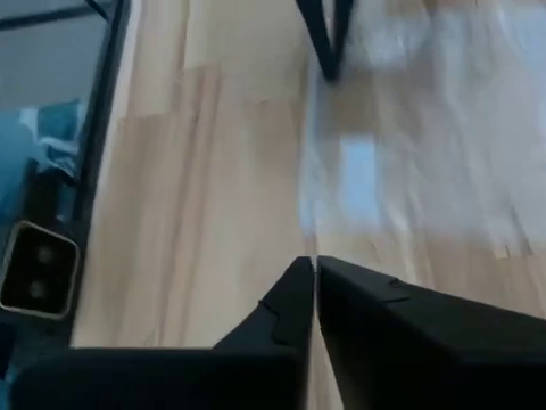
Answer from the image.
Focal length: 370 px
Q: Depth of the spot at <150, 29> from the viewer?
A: 11.4 inches
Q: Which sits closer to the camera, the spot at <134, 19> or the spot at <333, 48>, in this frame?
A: the spot at <333, 48>
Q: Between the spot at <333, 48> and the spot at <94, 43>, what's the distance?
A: 8.0 inches
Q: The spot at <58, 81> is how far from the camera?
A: 11.5 inches
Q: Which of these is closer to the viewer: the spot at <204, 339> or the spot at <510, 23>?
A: the spot at <204, 339>
